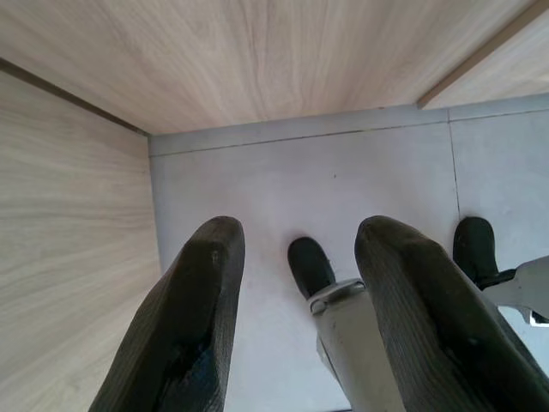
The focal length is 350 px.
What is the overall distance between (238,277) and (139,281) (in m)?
0.537

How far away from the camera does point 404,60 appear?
0.431 m

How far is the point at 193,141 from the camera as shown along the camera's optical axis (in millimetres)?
675

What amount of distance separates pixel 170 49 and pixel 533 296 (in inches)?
23.53

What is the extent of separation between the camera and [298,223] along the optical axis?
2.211ft

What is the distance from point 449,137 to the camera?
66.1 centimetres

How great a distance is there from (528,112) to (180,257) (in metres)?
0.787

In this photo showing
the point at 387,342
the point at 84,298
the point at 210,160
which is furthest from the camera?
the point at 210,160

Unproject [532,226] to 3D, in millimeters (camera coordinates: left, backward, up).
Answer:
(-482, -656, -40)

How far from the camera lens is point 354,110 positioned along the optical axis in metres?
0.633

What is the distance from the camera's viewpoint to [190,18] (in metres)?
0.294

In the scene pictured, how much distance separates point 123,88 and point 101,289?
0.261 metres

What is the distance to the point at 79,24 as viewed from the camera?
0.940 ft

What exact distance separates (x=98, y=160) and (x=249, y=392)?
0.511 meters

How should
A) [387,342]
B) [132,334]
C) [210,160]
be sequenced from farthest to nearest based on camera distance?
[210,160] > [387,342] > [132,334]

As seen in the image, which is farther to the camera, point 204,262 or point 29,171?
point 29,171

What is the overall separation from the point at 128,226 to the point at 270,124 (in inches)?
12.37

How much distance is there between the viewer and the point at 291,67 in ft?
1.370

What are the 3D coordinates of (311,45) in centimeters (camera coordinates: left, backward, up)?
(-3.6, -36.9, 16.9)

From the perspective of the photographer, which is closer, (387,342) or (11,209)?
(387,342)

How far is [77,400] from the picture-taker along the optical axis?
39.5 centimetres

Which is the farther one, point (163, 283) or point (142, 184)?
point (142, 184)

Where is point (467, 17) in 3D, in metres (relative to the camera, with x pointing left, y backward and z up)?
(-0.186, -0.340, 0.184)
